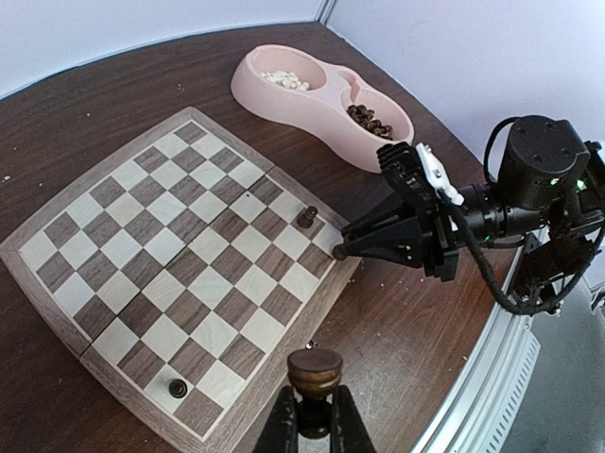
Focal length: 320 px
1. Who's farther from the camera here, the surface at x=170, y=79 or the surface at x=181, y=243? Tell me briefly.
The surface at x=170, y=79 is further.
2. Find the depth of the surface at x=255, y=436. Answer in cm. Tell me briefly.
Roughly 24.1 cm from the viewpoint.
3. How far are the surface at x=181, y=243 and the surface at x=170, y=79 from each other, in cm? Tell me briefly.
About 29.6 cm apart.
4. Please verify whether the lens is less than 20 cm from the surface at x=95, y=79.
no
